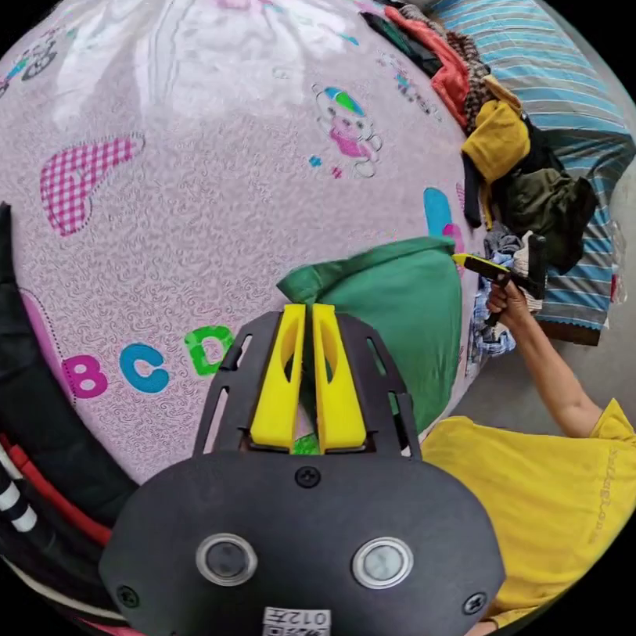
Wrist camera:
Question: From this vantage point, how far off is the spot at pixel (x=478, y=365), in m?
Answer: Roughly 0.594 m.

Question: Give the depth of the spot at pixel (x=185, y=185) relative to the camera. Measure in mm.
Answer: Roughly 125 mm.

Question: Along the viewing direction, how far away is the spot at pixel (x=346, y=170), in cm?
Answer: Roughly 20.7 cm.

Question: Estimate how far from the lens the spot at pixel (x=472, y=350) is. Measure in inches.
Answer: Roughly 20.1 in.

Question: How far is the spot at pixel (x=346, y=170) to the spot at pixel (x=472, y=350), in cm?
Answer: Roughly 55.0 cm.

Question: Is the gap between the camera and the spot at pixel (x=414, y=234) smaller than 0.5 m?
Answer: Yes.

